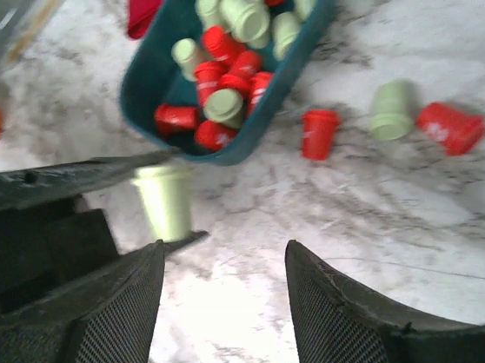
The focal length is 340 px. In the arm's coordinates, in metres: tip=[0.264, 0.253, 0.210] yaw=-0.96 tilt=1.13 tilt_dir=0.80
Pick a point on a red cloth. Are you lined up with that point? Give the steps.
Red cloth: pixel (142, 22)
Going straight down, the gripper lands at: (303, 269)
Error right in the image ≈ -0.186 m
Error up in the image ≈ 0.317 m
Image right, in the arm's axes = (cos(yaw), sin(yaw)) = (cos(-0.96), sin(-0.96)) = (0.574, -0.819)
Image up, in the arm's axes = (-sin(yaw), cos(yaw)) = (0.819, 0.574)
Move = error right * image right + error up * image up = -0.186 * (0.574, -0.819) + 0.317 * (0.819, 0.574) = (0.153, 0.334) m
New position = tip + move = (0.264, 0.253) + (0.153, 0.334) = (0.417, 0.587) m
Length of the move = sqrt(0.153^2 + 0.334^2) = 0.367 m
Lined up (within 0.02 m)? 0.367 >= 0.02, so no
